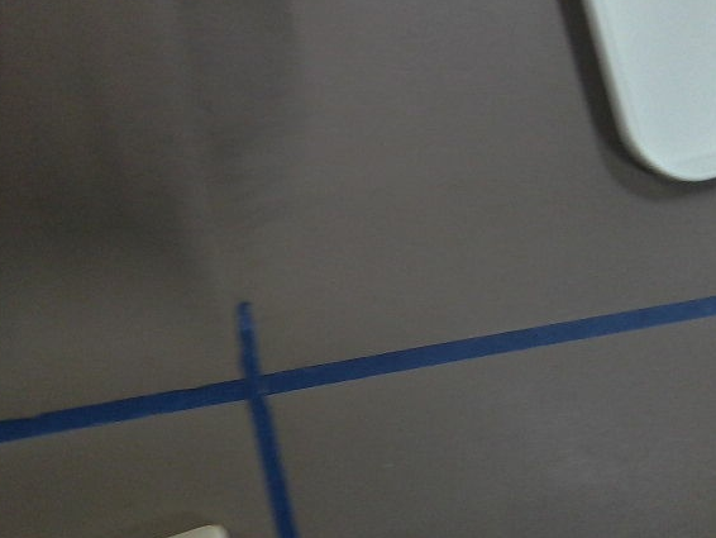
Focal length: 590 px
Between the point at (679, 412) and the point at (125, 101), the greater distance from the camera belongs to the point at (679, 412).
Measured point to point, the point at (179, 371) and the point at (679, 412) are 25.3 centimeters apart.
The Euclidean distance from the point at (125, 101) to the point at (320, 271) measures 11.7 centimeters.
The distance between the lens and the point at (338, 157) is 27.9 centimeters.
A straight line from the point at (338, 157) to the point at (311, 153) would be 1.3 centimeters long.
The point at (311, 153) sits 27.7 centimeters from the camera.
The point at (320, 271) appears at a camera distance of 27.8 centimeters.
